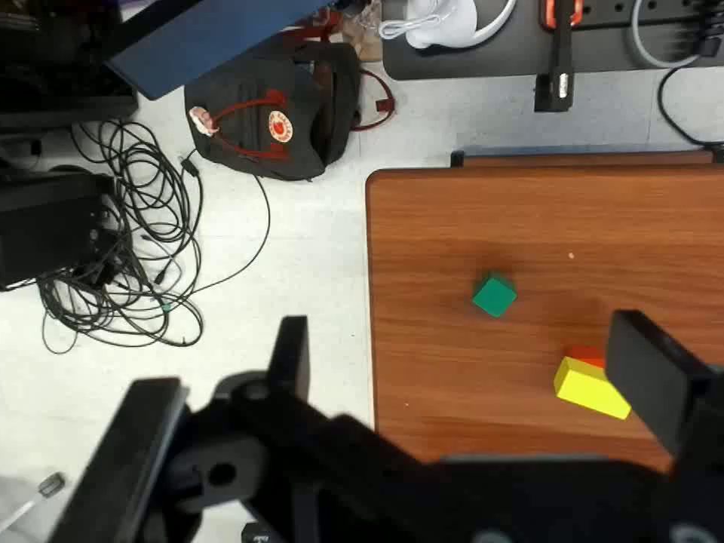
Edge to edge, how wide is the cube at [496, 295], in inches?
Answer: Somewhere near 1.4 in.
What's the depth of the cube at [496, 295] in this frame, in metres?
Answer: Approximately 0.518 m.
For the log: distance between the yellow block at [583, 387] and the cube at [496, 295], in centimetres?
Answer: roughly 11.1 cm
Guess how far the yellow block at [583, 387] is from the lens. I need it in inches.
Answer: 19.4 in.
